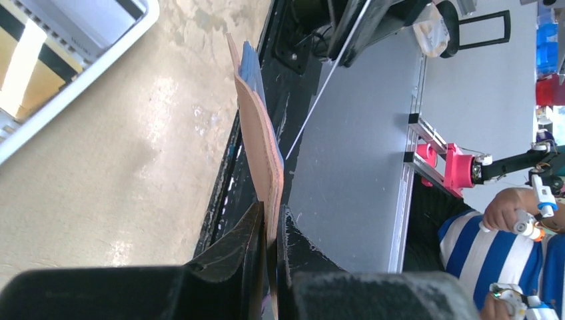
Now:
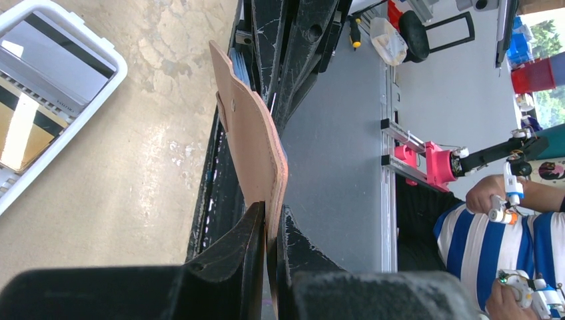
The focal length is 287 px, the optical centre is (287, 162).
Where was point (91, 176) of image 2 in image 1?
[103, 135]
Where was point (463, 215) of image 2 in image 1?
[471, 222]
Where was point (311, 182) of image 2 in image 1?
[335, 171]
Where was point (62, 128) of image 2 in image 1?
[76, 73]
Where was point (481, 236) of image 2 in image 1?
[487, 245]
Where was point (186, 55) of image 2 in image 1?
[224, 8]
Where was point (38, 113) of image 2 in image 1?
[48, 50]
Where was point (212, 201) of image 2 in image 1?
[233, 179]
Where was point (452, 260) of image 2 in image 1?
[453, 264]
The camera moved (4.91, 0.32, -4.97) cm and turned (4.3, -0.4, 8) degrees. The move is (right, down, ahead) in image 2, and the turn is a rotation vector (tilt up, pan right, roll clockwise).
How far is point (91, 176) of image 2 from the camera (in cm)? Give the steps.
In image 1: (103, 135)
Lens distortion: small
With the camera's turn undone = (103, 135) rotated by (-4.3, 0.4, -8) degrees = (106, 182)
Shift in x = 106 - 91 = 15 px
Pixels from centre = 106 - 287 = -181 px
Depth = (focal length × move right - pixels from centre × move ahead) / shift = (287 × 4.91 - (-181) × (-4.97)) / 15 = (1409.17 - 899.57) / 15 = 509.6 / 15 = 34.0 cm
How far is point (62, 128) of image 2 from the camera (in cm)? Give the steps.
In image 1: (76, 73)
Lens distortion: small
With the camera's turn undone = (76, 73) rotated by (-4.3, 0.4, -8) degrees = (74, 126)
Shift in x = 74 - 62 = 12 px
Pixels from centre = 74 - 287 = -213 px
Depth = (focal length × move right - pixels from centre × move ahead) / shift = (287 × 4.91 - (-213) × (-4.97)) / 12 = (1409.17 - 1058.61) / 12 = 350.56 / 12 = 29.2 cm
